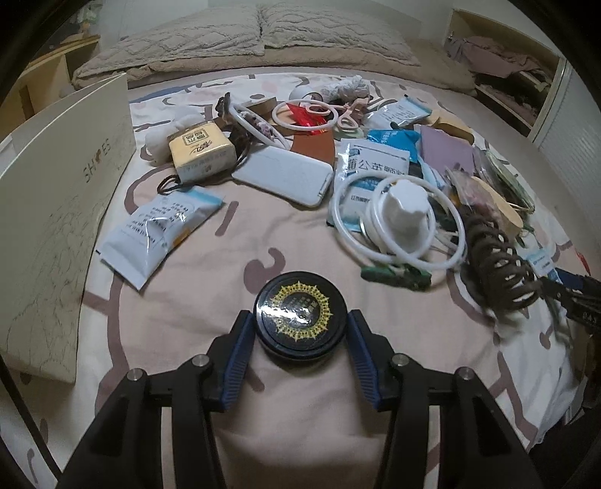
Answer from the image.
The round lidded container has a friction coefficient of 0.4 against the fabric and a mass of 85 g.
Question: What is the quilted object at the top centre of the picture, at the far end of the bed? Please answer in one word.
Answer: Pillow

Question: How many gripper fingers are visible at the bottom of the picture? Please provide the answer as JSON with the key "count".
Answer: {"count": 2}

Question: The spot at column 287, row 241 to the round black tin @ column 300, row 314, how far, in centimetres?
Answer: 5.9cm

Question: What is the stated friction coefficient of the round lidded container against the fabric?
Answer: It is 0.4.

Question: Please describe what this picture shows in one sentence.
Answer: A two-fingered gripper is positioned around a round black container on a patterned bedspread, with a pile of assorted small items such as cables and packets behind it and pillows in the background.

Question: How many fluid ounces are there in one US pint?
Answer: There are 16 US fluid ounces in one US pint.

